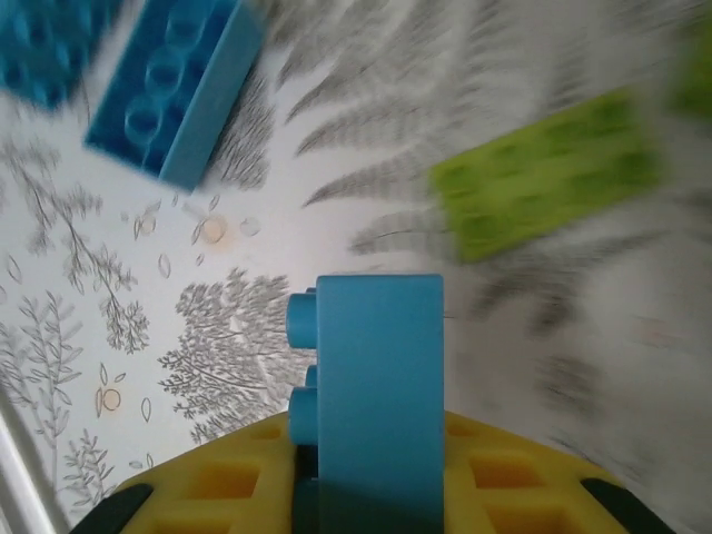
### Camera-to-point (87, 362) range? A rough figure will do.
About 16 centimetres

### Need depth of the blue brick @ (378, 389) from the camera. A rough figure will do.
About 6 centimetres

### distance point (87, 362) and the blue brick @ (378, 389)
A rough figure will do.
About 14 centimetres

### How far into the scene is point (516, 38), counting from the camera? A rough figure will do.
About 14 centimetres

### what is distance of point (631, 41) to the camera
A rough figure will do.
About 14 centimetres

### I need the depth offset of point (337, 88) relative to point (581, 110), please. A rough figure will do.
About 2 centimetres

